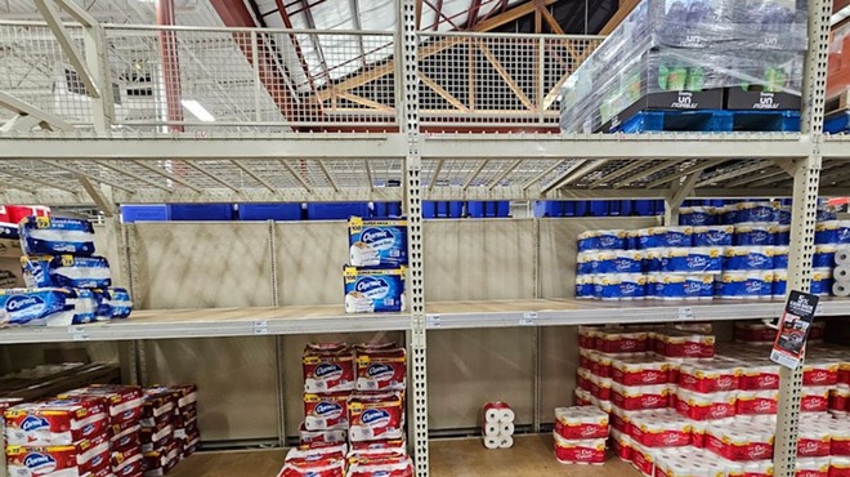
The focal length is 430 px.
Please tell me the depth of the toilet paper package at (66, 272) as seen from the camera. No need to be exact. 98 in
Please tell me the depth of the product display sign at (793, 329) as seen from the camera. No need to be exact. 93 in
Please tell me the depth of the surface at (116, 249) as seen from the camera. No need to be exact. 125 in
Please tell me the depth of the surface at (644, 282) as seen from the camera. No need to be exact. 112 in
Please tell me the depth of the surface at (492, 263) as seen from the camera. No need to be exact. 135 in
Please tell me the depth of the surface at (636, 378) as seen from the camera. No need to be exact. 113 in
